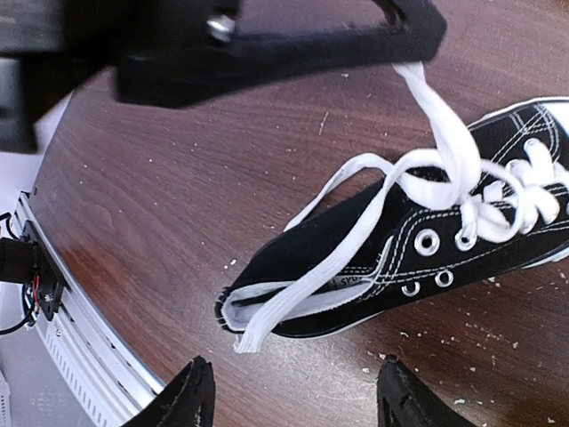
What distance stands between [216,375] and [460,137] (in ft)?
0.697

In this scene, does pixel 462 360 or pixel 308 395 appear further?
pixel 308 395

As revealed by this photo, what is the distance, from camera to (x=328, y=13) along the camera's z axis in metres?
0.230

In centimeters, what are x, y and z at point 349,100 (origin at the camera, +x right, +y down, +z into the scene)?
(4.3, -7.9, 20.3)

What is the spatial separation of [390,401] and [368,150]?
5.93 inches

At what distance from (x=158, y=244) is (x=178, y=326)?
0.236ft

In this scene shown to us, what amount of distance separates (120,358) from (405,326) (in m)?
0.254

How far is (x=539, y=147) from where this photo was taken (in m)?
0.109

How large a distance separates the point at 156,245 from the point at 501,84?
0.300m

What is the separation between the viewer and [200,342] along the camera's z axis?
0.207 meters

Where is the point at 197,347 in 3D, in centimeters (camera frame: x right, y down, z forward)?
(-6.9, 10.3, 20.6)

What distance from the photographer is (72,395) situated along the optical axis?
0.833 ft

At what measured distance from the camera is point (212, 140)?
0.244m

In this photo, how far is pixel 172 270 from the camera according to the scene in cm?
23.1

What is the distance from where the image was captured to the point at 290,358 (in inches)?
7.03

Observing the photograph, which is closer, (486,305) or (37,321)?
(486,305)

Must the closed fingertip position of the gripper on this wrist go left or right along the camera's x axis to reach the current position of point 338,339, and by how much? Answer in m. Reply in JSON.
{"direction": "right", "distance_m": 0.028}

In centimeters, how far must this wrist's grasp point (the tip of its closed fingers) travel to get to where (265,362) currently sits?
10.5

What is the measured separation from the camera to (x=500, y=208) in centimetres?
10.7

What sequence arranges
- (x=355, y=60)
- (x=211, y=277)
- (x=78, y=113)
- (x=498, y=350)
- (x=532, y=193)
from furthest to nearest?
(x=78, y=113), (x=211, y=277), (x=498, y=350), (x=532, y=193), (x=355, y=60)

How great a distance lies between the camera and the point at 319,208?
19.3 cm

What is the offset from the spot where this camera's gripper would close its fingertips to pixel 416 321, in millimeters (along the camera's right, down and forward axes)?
(72, 9, 63)

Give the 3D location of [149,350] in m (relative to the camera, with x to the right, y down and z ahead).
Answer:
(-0.121, 0.120, 0.224)

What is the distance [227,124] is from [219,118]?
0.013 m

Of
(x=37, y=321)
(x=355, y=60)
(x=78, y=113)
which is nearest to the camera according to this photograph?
(x=355, y=60)

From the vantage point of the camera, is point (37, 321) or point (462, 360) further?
point (37, 321)

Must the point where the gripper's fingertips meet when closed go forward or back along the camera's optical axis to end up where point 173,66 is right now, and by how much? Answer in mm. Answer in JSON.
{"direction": "back", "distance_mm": 39}
